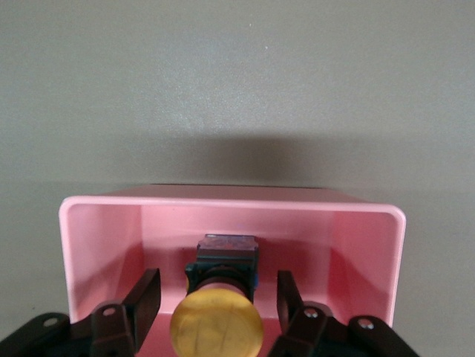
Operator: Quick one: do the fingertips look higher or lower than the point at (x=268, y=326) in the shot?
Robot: higher
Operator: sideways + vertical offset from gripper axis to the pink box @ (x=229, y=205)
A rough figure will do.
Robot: 1 cm to the right and 5 cm up
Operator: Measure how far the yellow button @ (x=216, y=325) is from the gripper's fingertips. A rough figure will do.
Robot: 5 cm
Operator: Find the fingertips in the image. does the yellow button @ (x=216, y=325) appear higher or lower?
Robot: lower
